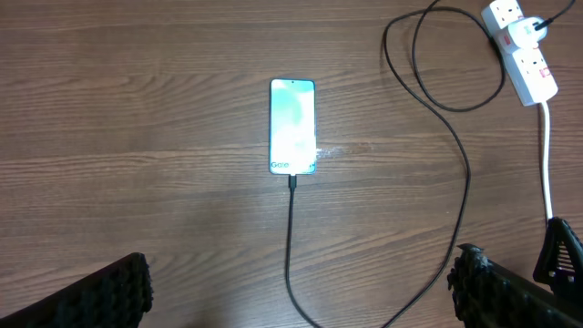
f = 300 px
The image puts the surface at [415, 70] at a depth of 533 mm.
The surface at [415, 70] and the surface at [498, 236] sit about 330 mm from each other.
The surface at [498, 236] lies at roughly 521 mm from the camera.
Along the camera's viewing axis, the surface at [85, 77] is 457 mm out.
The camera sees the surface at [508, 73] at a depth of 556 mm.
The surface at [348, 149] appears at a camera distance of 501 mm.
